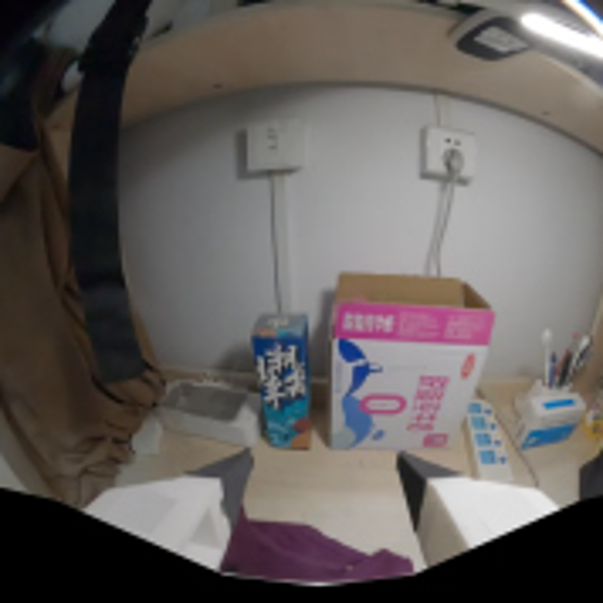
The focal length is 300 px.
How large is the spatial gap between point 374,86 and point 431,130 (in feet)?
0.43

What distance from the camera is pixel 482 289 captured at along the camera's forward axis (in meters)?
0.51

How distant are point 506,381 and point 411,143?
1.842 feet

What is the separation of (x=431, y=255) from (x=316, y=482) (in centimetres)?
44.2

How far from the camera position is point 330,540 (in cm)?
29.9

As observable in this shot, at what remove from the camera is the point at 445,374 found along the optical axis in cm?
37.2

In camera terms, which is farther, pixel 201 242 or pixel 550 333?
pixel 201 242

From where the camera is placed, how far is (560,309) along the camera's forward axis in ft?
1.58

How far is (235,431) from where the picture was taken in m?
0.47

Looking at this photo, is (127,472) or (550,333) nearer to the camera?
(550,333)

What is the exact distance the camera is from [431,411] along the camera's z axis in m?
0.40

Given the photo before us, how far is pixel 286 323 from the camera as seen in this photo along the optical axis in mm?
419

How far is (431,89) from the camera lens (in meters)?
0.38

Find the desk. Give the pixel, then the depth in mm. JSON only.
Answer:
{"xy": [347, 479], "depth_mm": 410}

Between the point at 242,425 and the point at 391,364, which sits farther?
the point at 242,425

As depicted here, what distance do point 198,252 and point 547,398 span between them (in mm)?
734

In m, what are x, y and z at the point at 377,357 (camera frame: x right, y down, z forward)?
(0.101, 0.074, 0.379)

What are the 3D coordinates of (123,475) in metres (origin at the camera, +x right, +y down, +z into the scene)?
(-0.337, 0.313, 0.399)
